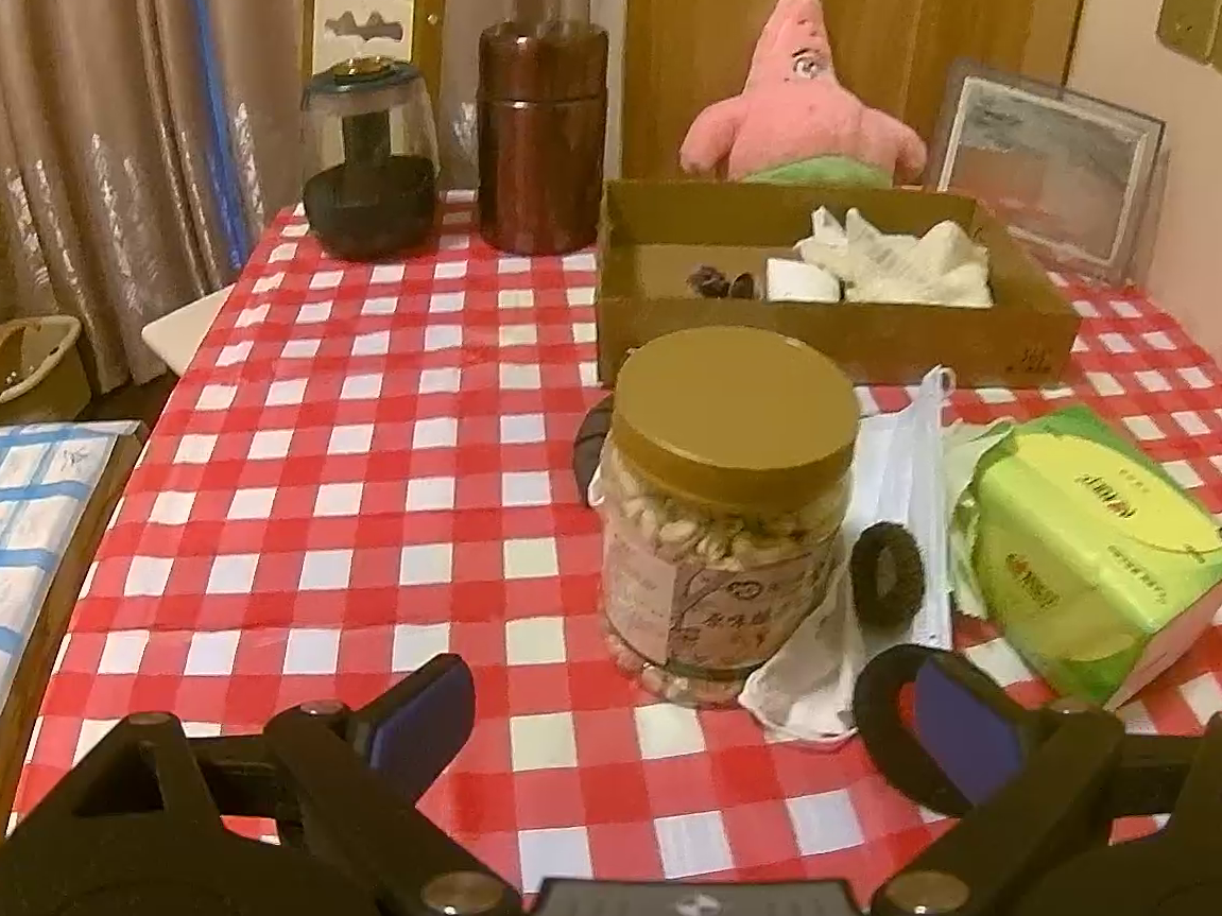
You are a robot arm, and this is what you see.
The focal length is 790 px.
### Is the jar at (725, 469) less broad than 22 cm? Answer yes or no.
yes

### Someone wants to drag the white cloth at (802, 694) to the brown canister at (543, 76). Do they drag it right or left in the picture?
left

### Is the cardboard box at (660, 229) a place that the white cloth at (802, 694) reaches by moving closer to the camera or farther from the camera?
farther

### Thinking about the white cloth at (802, 694), would the brown canister at (543, 76) need to go farther away from the camera or closer to the camera to end up in the same spot?
closer

### Hey, the place where the jar at (725, 469) is: how would the brown canister at (543, 76) have to move to get there, in the camera's left/right, up/down and forward/back?
right: 13.0 cm, down: 31.1 cm, back: 29.9 cm

### To put the cardboard box at (660, 229) at the white cloth at (802, 694), which way in the frame must it move? Answer with up or down.
down

